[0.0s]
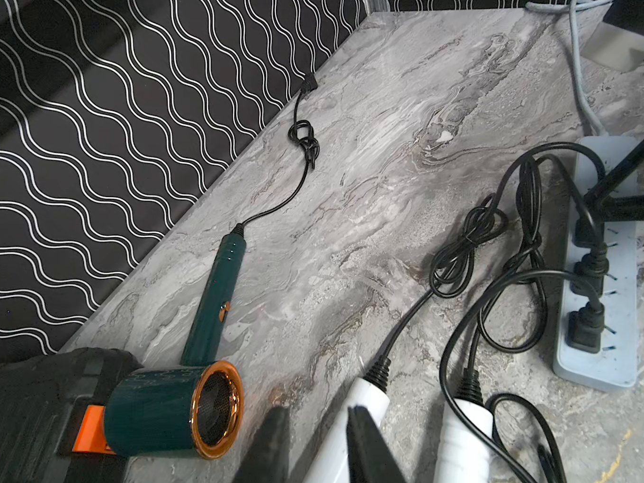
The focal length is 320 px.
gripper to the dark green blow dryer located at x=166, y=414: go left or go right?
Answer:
left
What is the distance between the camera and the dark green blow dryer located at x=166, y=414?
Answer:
approx. 26.5 centimetres
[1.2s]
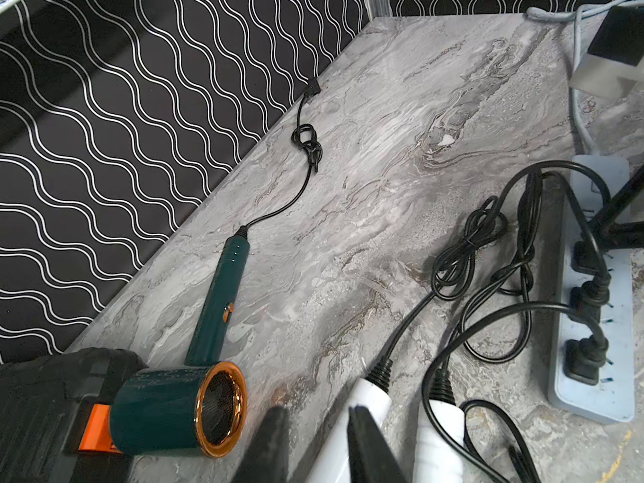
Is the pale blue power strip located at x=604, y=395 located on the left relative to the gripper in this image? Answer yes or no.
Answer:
no
